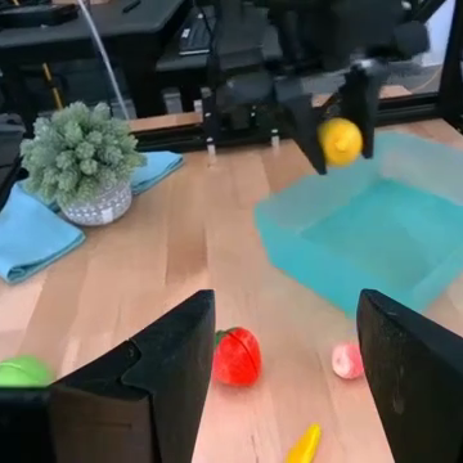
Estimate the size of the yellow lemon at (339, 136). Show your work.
Physical size ≈ 4.0 cm
Edges: (333, 119), (349, 163)
Size in the image = sqrt((349 - 333)^2 + (163 - 119)^2) = 47 px
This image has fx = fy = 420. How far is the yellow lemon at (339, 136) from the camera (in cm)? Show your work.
Depth = focal length * physical size / size in the image = 420 * 4.0 / 47 = 35.7 cm
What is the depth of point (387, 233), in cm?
49.3
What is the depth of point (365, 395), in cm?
33.6
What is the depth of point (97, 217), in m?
0.54
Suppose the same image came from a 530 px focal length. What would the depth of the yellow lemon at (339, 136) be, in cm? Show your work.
Depth = focal length * physical size / size in the image = 530 * 4.0 / 47 = 45.1 cm
